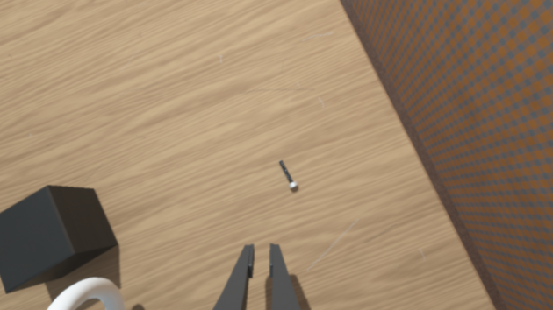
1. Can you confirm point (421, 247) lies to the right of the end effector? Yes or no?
yes
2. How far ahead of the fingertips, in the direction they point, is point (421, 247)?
0.8 in
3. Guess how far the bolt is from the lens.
8.4 in
